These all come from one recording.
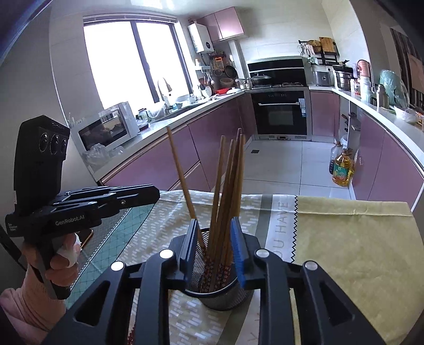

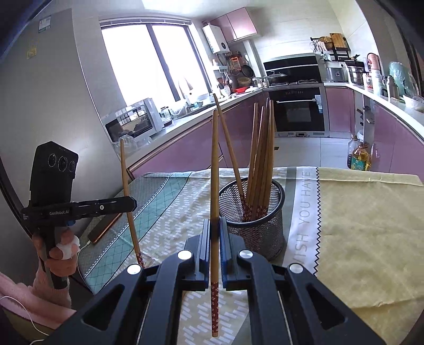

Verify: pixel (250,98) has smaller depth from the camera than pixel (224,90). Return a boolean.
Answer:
True
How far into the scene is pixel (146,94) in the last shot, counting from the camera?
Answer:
1.41 m
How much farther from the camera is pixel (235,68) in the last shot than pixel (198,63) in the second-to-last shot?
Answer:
0.41 m
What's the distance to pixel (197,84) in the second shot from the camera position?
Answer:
2.02 m
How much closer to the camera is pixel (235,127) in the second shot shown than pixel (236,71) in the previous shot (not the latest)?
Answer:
0.73 m
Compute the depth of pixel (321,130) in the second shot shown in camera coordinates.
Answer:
1.86 m
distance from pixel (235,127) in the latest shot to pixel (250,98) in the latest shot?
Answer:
0.63 m
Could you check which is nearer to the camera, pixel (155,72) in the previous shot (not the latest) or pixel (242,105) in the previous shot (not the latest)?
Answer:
Pixel (155,72) in the previous shot (not the latest)
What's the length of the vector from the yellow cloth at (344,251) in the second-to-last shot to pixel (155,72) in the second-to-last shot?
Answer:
2.16 m
